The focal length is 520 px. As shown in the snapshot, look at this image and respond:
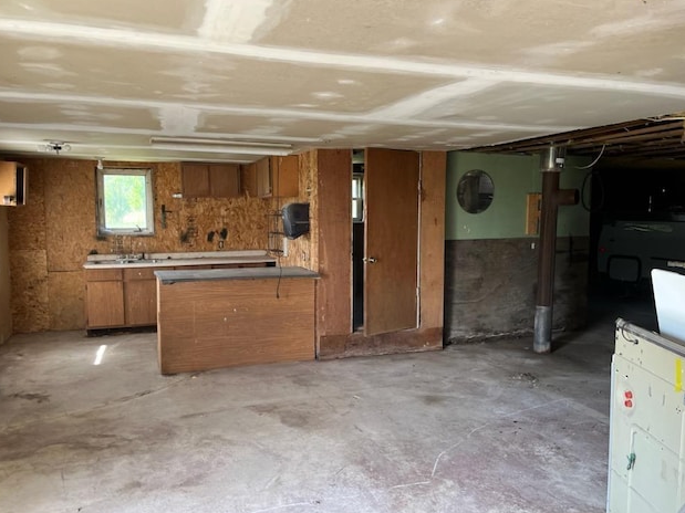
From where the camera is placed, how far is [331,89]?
7.99 feet

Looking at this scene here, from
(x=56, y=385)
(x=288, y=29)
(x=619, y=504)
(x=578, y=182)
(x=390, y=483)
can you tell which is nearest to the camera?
(x=288, y=29)

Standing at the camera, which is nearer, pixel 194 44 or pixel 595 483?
pixel 194 44

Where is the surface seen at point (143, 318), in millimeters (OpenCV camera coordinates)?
(-2340, 735, 6112)

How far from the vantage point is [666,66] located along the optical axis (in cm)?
205

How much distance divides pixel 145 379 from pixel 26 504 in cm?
186

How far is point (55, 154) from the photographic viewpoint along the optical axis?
556 cm

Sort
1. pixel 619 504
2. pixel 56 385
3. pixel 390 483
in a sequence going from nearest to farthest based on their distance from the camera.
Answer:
pixel 619 504
pixel 390 483
pixel 56 385

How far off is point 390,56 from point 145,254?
5.39m

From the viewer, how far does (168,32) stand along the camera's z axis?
66.0 inches

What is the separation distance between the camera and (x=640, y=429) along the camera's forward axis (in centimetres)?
193

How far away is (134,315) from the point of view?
239 inches

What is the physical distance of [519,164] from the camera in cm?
566

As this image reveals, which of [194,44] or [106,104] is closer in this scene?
[194,44]

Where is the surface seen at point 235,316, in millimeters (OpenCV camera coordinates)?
(-967, 544, 4686)

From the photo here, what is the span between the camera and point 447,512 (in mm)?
2513

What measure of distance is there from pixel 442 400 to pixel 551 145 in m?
2.58

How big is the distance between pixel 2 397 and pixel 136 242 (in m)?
2.89

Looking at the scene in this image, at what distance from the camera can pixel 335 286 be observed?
500 cm

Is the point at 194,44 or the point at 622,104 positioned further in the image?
the point at 622,104

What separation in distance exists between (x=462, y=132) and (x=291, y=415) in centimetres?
240

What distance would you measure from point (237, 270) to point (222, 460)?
2472 mm

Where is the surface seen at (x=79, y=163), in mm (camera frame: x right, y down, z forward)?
(-3156, -1121, 6239)
